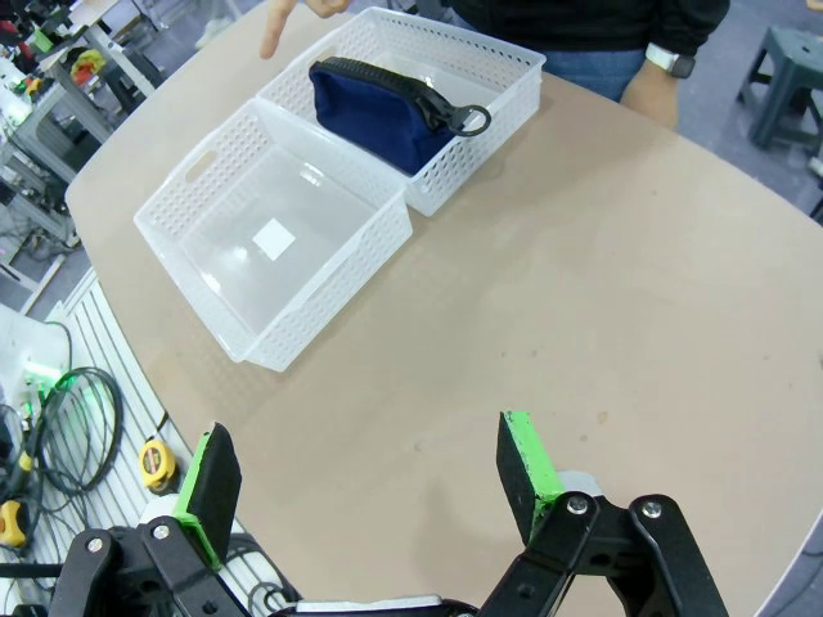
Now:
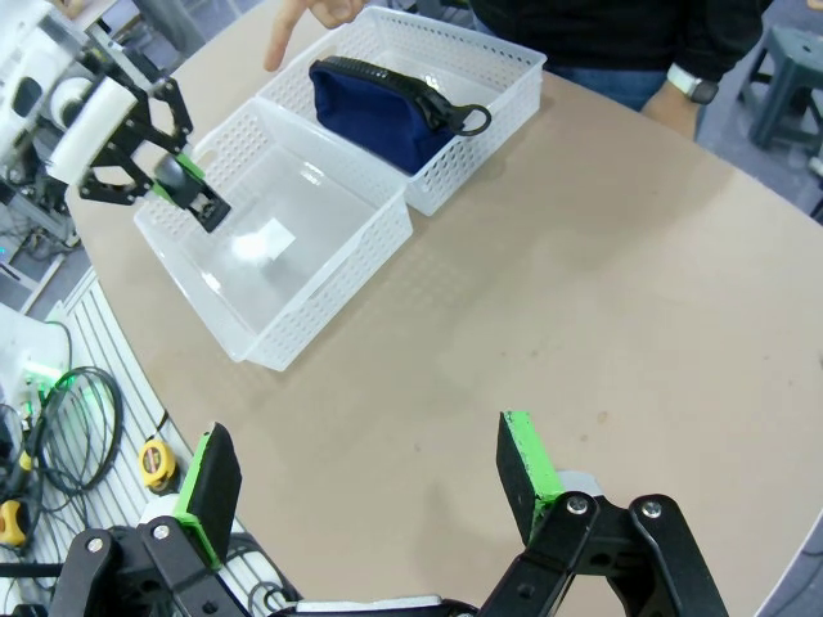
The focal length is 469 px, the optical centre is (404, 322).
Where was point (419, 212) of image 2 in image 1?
[419, 213]
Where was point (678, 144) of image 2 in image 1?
[677, 144]
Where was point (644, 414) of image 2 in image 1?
[643, 414]
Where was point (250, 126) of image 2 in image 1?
[249, 127]
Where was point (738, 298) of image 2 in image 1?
[737, 298]
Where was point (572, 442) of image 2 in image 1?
[572, 442]
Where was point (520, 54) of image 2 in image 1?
[519, 55]
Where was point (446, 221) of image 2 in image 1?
[446, 222]
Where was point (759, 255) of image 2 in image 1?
[758, 255]
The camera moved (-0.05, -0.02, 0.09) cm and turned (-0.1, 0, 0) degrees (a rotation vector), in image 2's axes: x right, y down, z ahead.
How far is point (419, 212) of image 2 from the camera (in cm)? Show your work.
In image 1: (419, 213)
Lens distortion: small
Corrected for the turn = (419, 213) rotated by (0.1, 0, 0) degrees = (419, 212)
Disparity in x = 419 - 419 = 0 px, too small to triangulate
Depth ~ 47.3 cm
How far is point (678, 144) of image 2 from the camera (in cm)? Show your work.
In image 1: (677, 144)
Lens distortion: too large to triangulate
Depth ~ 41.2 cm
